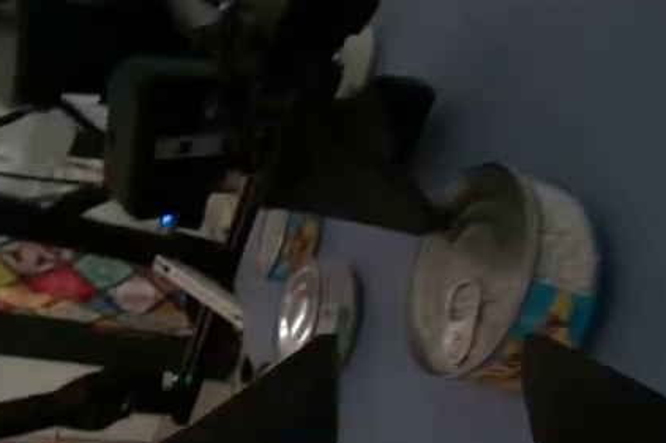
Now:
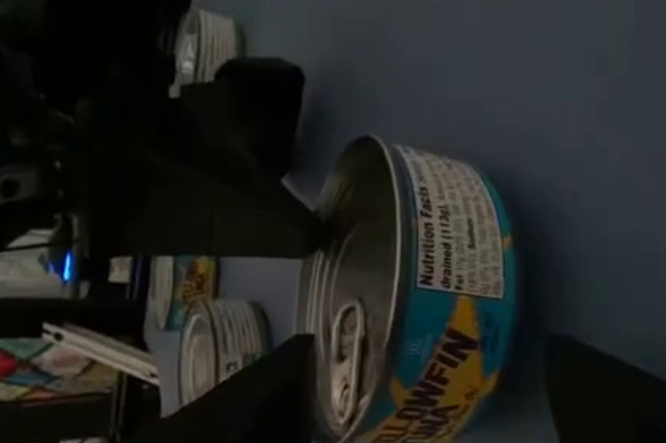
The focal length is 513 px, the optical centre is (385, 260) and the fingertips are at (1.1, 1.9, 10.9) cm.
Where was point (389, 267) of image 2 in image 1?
[512, 263]
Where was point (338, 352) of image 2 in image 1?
[451, 313]
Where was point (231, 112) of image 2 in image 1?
[381, 118]
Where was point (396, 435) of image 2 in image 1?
[495, 377]
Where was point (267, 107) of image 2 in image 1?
[400, 113]
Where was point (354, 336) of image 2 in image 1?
[470, 305]
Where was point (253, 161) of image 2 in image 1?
[388, 156]
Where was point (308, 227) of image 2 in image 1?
[429, 216]
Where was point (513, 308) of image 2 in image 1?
[592, 303]
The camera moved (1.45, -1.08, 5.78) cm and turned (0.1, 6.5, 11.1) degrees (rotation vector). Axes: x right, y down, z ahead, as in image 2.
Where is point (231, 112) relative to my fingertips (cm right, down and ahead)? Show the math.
Same point in image 1: (381, 118)
Lens distortion: small
Corrected for the turn = (381, 118) rotated by (-0.1, -6.5, -11.1) degrees = (295, 127)
Disparity in x = 295 - 231 = 64 px
Pixels from centre = 295 - 385 = -90 px
Depth = (focal length * move right - pixels from centre * move ahead) / disparity = (513 * 1.45 - (-90) * 5.78) / 64 = (743.85 - (-520.2)) / 64 = 1264.05 / 64 = 19.8 cm
Right of the camera = (x - centre x) * depth / focal length = (231 - 385) * 19.8 / 513 = -5.9 cm
Down from the camera = (y - centre y) * depth / focal length = (112 - 260) * 19.8 / 513 = -5.7 cm
Offset = (right, down, depth) - fingertips = (-5.9, -5.7, 19.8) - (1.1, 1.9, 10.9) = (-7.0, -7.6, 8.9) cm
Is that point where the fingertips would close? no
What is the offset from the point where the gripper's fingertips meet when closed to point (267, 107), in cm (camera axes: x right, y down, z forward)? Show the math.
Same point in image 1: (400, 113)
Lens distortion: small
Corrected for the turn = (400, 113) rotated by (-0.1, -6.5, -11.1) degrees = (313, 119)
Disparity in x = 313 - 267 = 46 px
Pixels from centre = 313 - 385 = -72 px
Depth = (focal length * move right - pixels from centre * move ahead) / disparity = (513 * 1.45 - (-72) * 5.78) / 46 = (743.85 - (-416.16)) / 46 = 1160.01 / 46 = 25.2 cm
Right of the camera = (x - centre x) * depth / focal length = (267 - 385) * 25.2 / 513 = -5.8 cm
Down from the camera = (y - centre y) * depth / focal length = (107 - 260) * 25.2 / 513 = -7.5 cm
Offset = (right, down, depth) - fingertips = (-5.8, -7.5, 25.2) - (1.1, 1.9, 10.9) = (-6.9, -9.4, 14.3) cm
Is that point where the fingertips would close? no
